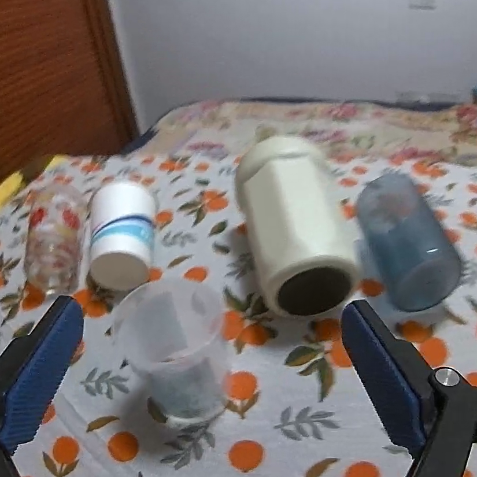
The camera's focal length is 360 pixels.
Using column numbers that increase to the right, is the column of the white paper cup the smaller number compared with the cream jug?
Yes.
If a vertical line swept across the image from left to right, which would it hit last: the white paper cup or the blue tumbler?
The blue tumbler.
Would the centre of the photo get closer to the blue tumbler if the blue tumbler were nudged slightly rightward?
No.
